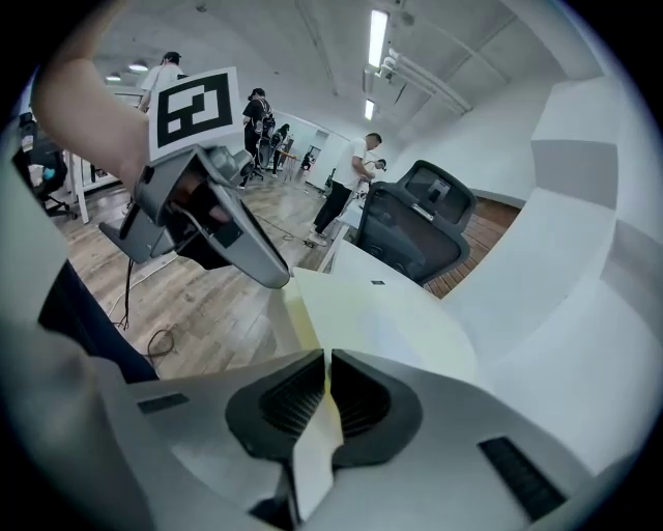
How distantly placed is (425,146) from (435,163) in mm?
1011

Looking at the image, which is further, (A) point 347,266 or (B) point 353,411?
(A) point 347,266

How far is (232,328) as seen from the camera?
2.654ft

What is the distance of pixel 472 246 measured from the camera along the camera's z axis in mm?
827

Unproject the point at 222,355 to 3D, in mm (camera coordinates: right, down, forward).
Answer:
(-583, 458, 672)

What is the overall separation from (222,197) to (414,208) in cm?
62.4

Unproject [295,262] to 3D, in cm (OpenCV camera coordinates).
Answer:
(-38.0, -7.0, 164.0)

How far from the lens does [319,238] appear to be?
2206mm

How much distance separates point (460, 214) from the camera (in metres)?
0.498

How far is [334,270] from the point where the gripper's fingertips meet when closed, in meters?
0.236

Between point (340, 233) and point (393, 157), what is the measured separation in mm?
3906

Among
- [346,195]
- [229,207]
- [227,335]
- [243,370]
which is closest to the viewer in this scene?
[243,370]

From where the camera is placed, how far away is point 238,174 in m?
0.125

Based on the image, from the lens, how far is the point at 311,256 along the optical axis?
1.856 metres

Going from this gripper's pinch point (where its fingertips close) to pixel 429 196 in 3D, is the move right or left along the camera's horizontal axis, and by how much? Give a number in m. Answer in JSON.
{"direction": "right", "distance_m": 0.361}

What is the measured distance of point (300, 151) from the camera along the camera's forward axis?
3.925 metres

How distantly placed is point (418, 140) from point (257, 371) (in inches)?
172.86

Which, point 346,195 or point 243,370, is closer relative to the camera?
point 243,370

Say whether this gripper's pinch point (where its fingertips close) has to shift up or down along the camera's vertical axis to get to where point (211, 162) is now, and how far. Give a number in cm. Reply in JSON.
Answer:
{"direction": "up", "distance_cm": 13.0}

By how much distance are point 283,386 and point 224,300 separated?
1.088 metres

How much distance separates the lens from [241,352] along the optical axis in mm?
742

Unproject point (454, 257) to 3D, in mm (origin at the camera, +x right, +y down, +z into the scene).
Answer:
(516, -49, 556)

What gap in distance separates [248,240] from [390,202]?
0.643 metres

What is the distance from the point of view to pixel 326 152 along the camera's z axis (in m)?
3.925

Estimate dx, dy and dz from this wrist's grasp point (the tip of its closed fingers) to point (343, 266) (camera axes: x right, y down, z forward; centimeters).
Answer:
(3.6, -6.1, 26.3)

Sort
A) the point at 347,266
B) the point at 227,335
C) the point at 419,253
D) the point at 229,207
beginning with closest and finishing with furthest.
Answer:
the point at 229,207 < the point at 347,266 < the point at 419,253 < the point at 227,335

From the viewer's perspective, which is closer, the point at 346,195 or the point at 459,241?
the point at 459,241
